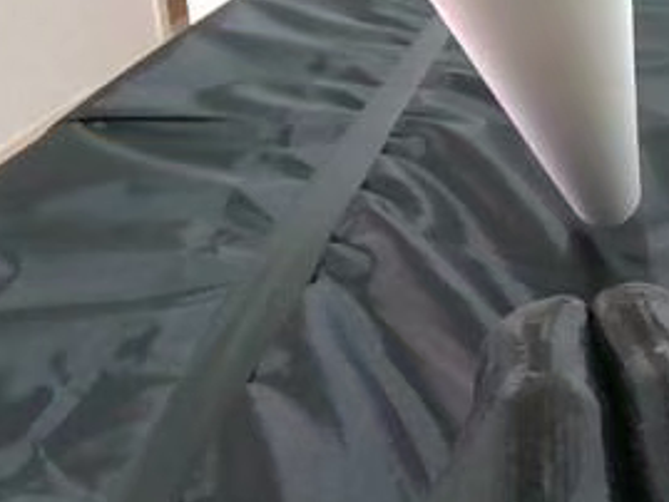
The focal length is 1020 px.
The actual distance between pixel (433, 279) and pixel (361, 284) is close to 2 centimetres.
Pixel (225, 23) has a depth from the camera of 43 centimetres.
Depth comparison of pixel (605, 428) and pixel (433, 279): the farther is pixel (433, 279).
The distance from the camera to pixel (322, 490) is 20 centimetres.
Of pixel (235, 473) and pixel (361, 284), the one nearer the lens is pixel (235, 473).
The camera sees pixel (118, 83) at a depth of 38 centimetres.
